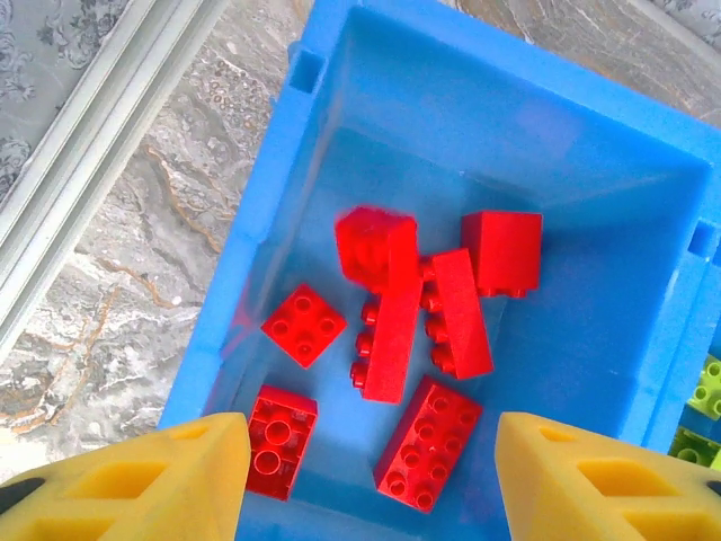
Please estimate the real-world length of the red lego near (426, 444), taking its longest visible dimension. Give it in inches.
Roughly 2.5 inches.

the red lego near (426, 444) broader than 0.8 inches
Yep.

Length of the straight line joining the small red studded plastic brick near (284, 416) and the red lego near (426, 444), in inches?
roughly 3.0 inches

